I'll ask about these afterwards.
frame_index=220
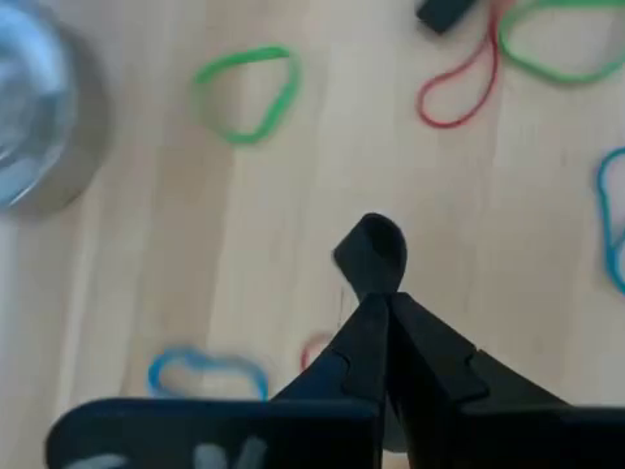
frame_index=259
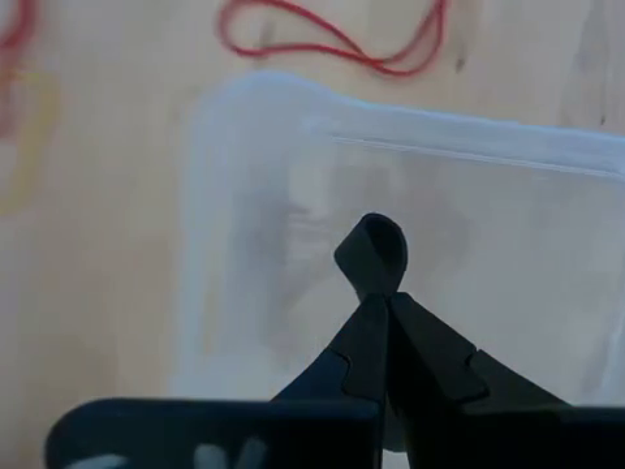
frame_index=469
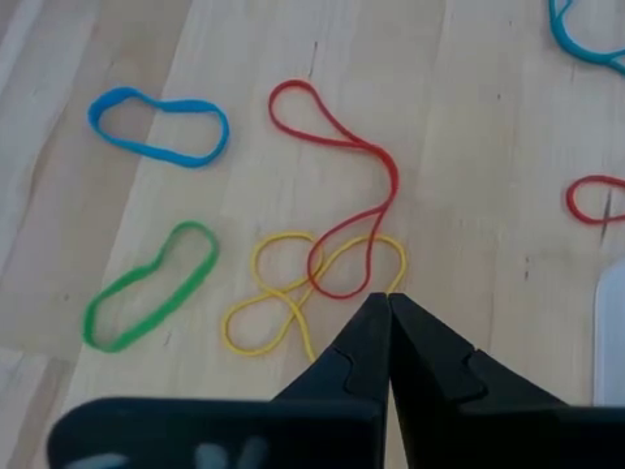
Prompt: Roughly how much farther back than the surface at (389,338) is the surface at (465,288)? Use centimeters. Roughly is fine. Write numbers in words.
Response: twelve centimetres

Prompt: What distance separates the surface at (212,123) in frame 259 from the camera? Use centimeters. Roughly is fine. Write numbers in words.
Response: twenty centimetres

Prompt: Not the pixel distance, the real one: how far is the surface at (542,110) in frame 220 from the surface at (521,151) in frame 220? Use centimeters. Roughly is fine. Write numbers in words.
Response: two centimetres

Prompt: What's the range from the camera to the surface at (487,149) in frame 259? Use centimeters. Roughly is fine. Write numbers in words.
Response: nineteen centimetres

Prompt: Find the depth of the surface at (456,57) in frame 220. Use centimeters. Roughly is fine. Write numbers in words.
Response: twenty-two centimetres

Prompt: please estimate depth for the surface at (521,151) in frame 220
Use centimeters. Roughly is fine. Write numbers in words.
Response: twenty-one centimetres

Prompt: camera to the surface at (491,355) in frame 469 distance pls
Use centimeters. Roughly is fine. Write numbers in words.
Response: nineteen centimetres

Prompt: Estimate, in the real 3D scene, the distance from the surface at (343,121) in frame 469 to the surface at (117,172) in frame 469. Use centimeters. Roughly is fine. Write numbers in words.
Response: twelve centimetres

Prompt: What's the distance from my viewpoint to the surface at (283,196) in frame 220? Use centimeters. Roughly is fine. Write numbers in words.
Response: twenty-four centimetres

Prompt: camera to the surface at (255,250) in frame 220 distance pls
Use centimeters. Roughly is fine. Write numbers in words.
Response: twenty-four centimetres

